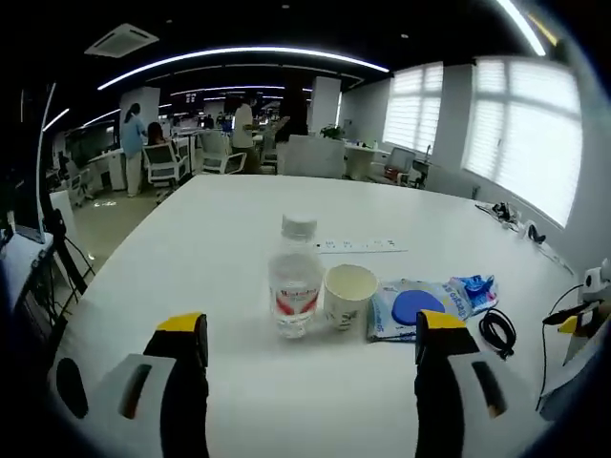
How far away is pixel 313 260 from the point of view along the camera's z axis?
0.629 ft

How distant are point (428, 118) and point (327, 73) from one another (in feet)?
11.47

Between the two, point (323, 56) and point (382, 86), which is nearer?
point (323, 56)

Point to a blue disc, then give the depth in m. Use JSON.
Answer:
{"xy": [410, 309], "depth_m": 0.286}

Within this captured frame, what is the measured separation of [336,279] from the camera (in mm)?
261

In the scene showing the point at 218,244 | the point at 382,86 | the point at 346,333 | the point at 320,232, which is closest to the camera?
the point at 346,333

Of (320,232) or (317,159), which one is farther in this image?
(317,159)

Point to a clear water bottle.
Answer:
(294,286)

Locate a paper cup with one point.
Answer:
(347, 296)

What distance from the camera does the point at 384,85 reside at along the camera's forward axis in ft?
12.32

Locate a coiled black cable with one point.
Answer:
(497, 331)

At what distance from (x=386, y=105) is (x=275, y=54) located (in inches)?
113.61

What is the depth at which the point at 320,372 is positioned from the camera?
0.20m

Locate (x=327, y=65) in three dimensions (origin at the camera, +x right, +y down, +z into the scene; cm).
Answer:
(41.4, -413.6, 393.7)

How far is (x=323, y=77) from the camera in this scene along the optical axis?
15.374 ft

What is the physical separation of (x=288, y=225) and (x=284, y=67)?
5759mm

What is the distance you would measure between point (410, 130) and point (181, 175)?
3893 millimetres

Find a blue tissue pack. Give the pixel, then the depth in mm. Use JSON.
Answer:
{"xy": [474, 289], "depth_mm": 307}

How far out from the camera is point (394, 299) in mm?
309

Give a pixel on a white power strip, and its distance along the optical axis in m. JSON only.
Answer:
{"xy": [361, 246], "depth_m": 0.466}

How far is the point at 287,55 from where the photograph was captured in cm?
347.2

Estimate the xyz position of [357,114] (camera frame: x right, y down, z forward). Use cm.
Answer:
(136.6, -335.8, 523.9)

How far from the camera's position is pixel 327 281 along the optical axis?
24.9 centimetres
